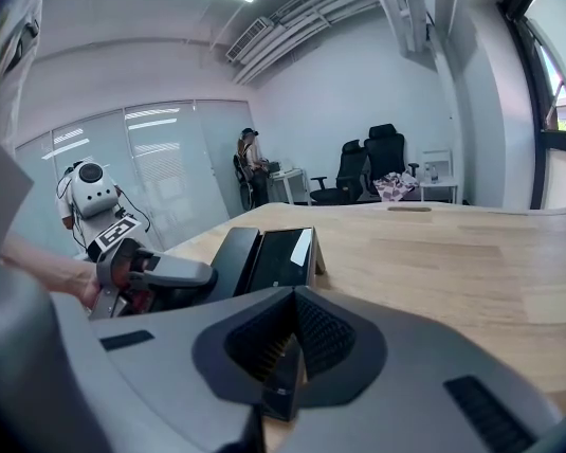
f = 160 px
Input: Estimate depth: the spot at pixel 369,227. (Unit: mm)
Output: 346 mm
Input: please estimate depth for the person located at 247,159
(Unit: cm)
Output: 239 cm
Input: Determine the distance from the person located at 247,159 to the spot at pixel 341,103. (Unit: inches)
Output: 66 in
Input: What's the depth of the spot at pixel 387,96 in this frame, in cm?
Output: 140 cm
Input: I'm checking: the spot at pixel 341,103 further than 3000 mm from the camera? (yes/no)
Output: no
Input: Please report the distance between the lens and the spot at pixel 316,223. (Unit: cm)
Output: 44 cm
